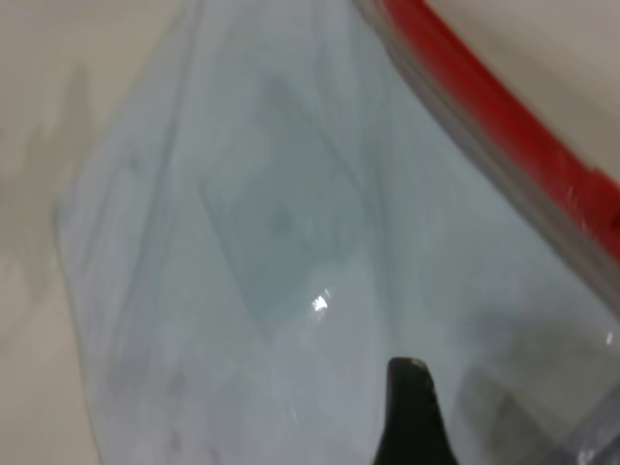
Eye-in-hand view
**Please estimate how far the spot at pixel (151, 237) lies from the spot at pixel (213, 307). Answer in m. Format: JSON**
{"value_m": 0.063}

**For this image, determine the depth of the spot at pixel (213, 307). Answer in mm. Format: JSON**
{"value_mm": 234}

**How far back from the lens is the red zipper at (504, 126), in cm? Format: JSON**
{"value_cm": 16.8}

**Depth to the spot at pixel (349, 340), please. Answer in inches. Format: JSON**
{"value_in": 7.3}

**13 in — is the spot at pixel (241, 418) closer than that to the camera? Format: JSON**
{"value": true}

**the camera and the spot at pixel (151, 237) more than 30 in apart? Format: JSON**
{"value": false}

